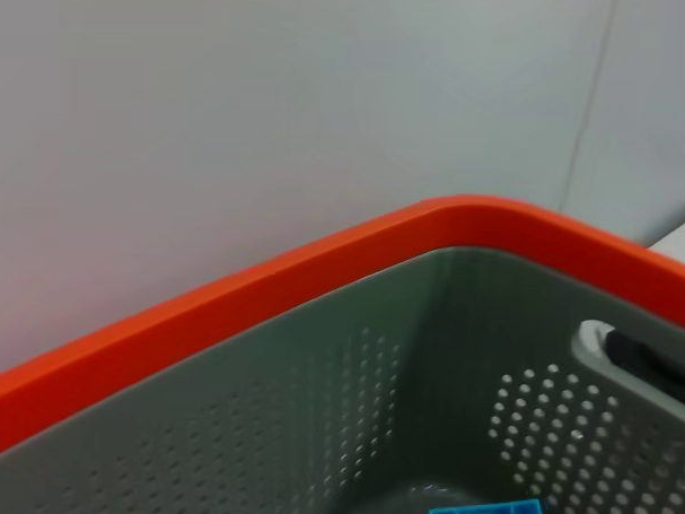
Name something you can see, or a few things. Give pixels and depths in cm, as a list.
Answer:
- orange rim strip (324,269): 28.1 cm

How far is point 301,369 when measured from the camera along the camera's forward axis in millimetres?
301

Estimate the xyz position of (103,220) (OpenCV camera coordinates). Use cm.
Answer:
(-8.5, -1.3, 24.5)

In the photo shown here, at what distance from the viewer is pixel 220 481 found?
300 mm

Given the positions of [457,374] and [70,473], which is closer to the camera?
[70,473]

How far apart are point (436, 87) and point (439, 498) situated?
233 mm

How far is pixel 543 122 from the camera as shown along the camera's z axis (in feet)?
1.403

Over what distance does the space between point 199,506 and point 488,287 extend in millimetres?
166

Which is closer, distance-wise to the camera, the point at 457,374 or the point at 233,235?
the point at 233,235

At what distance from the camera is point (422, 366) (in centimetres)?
36.1

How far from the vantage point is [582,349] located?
32.7cm

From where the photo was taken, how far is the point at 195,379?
10.27 inches

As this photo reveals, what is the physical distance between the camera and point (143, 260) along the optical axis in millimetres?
264

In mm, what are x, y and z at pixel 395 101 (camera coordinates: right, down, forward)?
(25, -73, 323)

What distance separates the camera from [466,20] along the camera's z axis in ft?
1.094

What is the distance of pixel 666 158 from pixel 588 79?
0.676ft

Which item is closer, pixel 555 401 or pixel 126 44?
pixel 126 44

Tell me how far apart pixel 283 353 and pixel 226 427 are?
3.9cm
